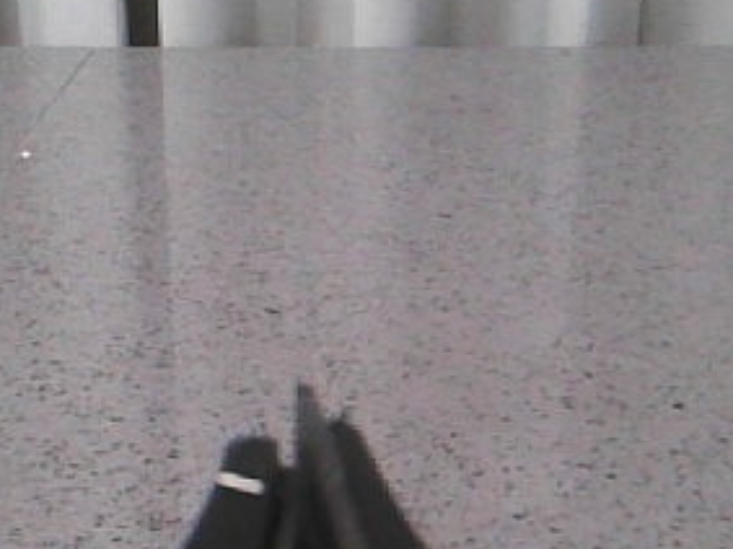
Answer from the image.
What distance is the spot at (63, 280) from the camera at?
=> 42.8 cm
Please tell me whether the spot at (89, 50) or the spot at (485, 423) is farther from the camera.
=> the spot at (89, 50)
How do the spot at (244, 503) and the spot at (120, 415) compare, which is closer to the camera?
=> the spot at (244, 503)
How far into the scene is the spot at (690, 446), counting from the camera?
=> 34.0 cm
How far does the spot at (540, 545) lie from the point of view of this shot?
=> 30.0 cm
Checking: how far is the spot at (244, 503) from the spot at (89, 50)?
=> 67.1 cm
